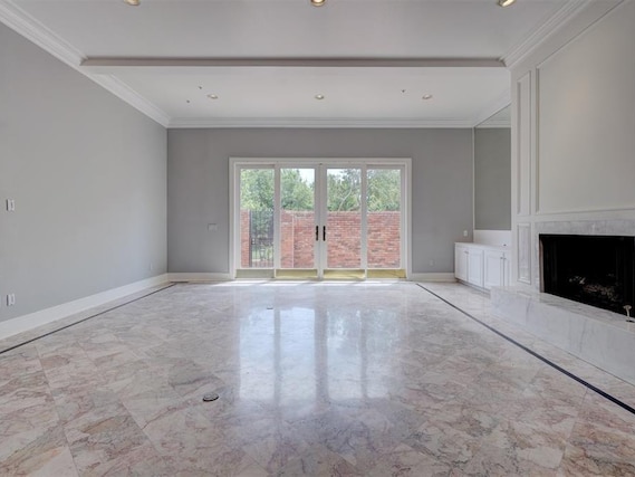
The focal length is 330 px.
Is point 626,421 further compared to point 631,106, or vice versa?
point 631,106

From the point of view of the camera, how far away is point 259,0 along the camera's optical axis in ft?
10.4

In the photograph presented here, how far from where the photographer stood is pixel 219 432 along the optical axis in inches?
68.6

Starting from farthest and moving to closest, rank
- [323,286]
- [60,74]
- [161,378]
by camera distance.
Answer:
[323,286] → [60,74] → [161,378]

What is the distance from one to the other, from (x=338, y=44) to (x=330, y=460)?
414cm

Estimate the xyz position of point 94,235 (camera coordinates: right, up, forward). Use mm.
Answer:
(-3157, 46, 4638)

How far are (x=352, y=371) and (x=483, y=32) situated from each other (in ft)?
12.8

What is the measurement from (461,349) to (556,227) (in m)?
1.74

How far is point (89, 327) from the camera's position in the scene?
3644 millimetres

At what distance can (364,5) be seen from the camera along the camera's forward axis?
128 inches

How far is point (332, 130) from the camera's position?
6.88 meters

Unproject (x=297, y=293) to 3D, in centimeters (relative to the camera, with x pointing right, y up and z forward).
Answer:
(-34, -94, 561)

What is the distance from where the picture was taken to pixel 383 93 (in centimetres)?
537

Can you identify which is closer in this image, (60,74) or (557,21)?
(557,21)

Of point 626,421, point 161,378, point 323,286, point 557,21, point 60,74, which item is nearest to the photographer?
point 626,421

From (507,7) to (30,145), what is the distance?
5248 millimetres

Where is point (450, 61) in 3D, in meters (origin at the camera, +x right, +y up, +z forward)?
(1.76, 2.33, 4.29)

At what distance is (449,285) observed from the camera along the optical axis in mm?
6317

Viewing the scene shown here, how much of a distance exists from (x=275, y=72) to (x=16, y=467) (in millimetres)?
4485

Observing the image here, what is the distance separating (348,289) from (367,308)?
4.74 ft

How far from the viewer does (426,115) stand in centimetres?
654

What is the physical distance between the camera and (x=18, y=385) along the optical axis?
2.28 metres

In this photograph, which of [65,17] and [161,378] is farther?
[65,17]
